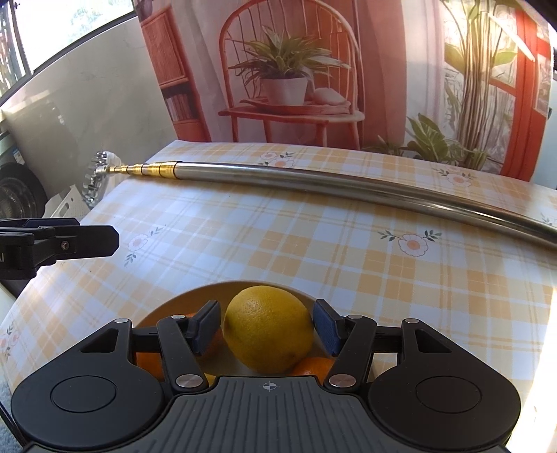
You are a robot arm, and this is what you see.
[INFO] nearest pick (the bowl, the lemon): the lemon
[INFO] required jaw opening for the lemon: 43 millimeters
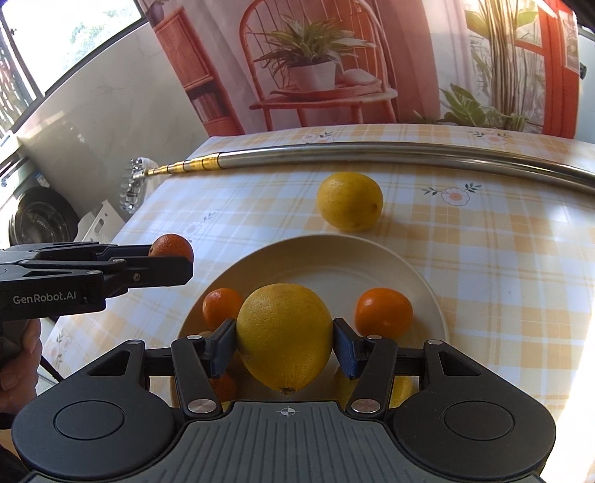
[INFO] nearest pick (the big yellow lemon, the plate): the big yellow lemon
[INFO] required jaw opening for the big yellow lemon: 44 millimeters
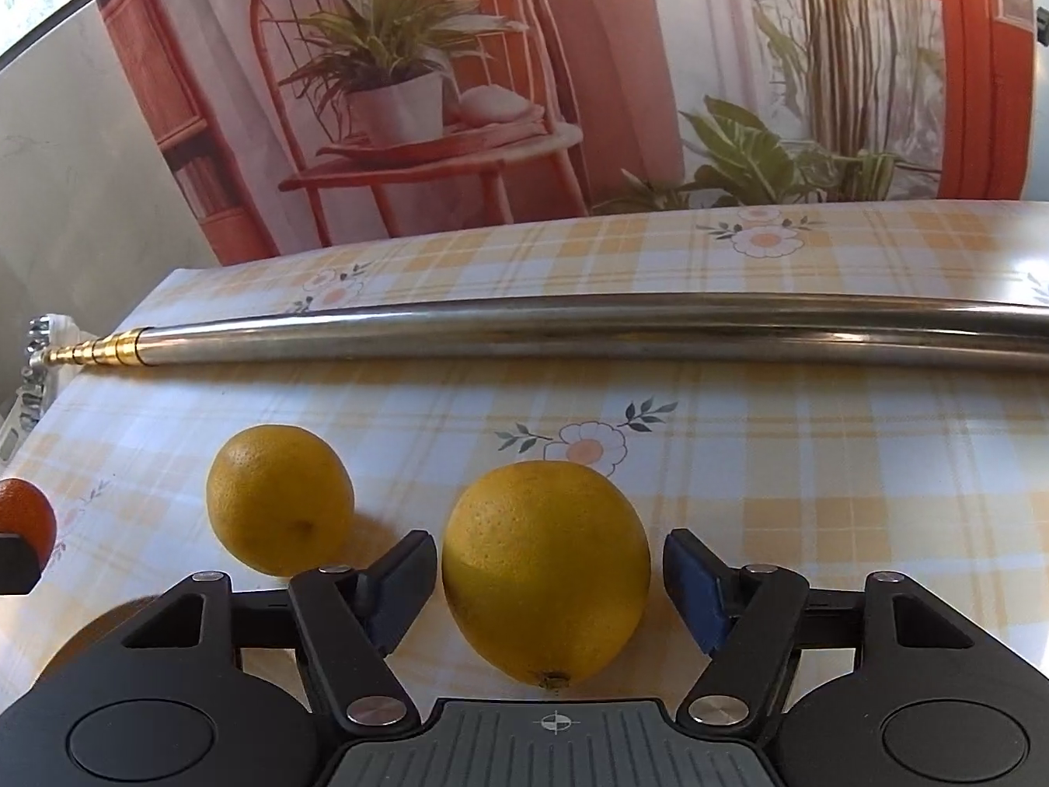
[INFO] nearest pick (the checked desk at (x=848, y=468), the lemon): the lemon
